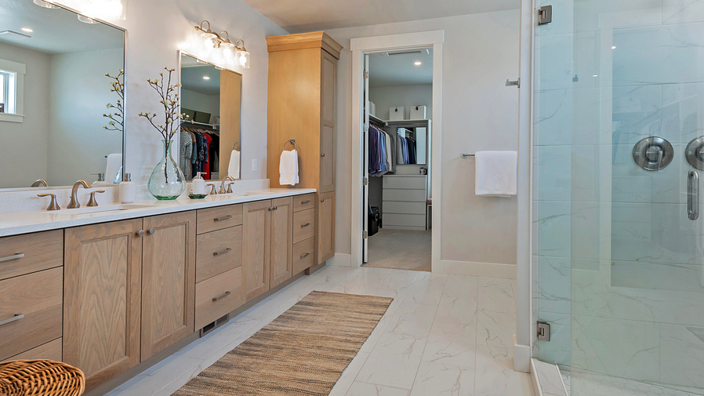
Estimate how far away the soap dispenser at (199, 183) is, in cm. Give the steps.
Edge pixels: (198, 171), (198, 195)
True span: about 15.8 cm
Span in the image = 195 - 171 = 24 px
Focal length: about 370 px
Depth = focal length * true span / span in the image = 370 * 15.8 / 24 = 243.6 cm
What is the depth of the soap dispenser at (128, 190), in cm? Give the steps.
Edge pixels: (127, 172), (127, 203)
True span: about 16.9 cm
Span in the image = 203 - 172 = 31 px
Depth = focal length * true span / span in the image = 370 * 16.9 / 31 = 201.7 cm
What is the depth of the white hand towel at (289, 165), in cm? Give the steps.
Edge pixels: (288, 150), (289, 185)
True span: about 32.2 cm
Span in the image = sqrt((289 - 288)^2 + (185 - 150)^2) = 35 px
Depth = focal length * true span / span in the image = 370 * 32.2 / 35 = 340.4 cm
